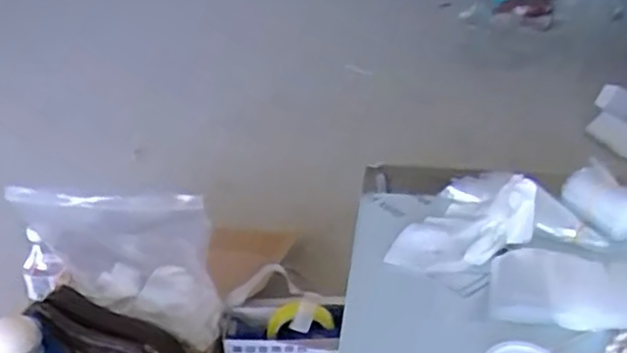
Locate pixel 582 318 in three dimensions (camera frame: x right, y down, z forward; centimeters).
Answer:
(20.3, 10.7, 52.1)

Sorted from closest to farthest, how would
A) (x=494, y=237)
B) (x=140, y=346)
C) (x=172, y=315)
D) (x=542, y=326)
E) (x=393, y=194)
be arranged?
(x=542, y=326)
(x=494, y=237)
(x=393, y=194)
(x=140, y=346)
(x=172, y=315)

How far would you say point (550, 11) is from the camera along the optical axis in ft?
7.612

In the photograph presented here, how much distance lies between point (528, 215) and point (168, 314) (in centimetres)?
62.9

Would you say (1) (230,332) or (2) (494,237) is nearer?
(2) (494,237)

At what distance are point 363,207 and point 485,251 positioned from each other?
141mm

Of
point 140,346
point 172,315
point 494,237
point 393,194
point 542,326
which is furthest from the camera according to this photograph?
point 172,315

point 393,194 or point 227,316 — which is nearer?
point 393,194

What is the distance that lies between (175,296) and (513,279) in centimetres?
61.6

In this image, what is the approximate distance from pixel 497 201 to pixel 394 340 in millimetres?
159

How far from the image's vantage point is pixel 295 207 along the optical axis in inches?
67.29

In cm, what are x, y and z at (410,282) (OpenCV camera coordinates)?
(8.3, 9.0, 59.7)

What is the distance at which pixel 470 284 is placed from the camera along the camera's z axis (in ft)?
1.891

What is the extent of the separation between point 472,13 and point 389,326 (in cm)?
221.9

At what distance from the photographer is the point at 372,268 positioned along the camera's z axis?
614 millimetres

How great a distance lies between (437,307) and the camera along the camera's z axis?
1.862 feet

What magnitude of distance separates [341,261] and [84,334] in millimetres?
604

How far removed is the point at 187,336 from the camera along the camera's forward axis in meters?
1.045

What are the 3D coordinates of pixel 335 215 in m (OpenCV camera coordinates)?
(0.050, 0.087, 1.561)

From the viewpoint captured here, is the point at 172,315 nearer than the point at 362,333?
No

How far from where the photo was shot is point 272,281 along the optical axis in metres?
1.221

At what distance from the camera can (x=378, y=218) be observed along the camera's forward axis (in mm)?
690

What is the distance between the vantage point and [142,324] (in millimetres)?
993
